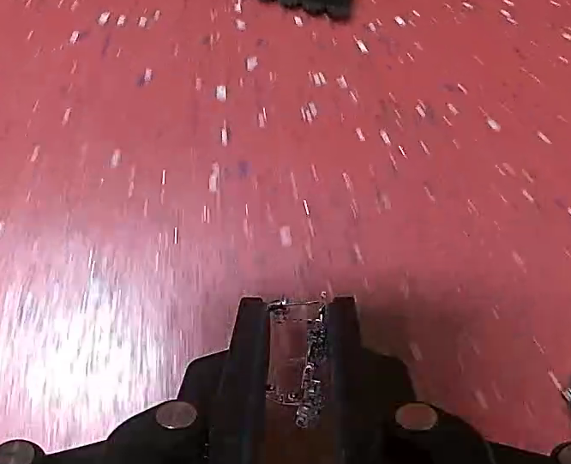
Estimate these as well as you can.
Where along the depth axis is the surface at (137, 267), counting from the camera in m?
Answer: Around 0.17 m.
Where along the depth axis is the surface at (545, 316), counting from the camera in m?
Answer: Around 0.19 m.
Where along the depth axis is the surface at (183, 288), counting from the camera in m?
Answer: Around 0.17 m.
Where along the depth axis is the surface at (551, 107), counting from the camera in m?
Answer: Around 0.21 m.
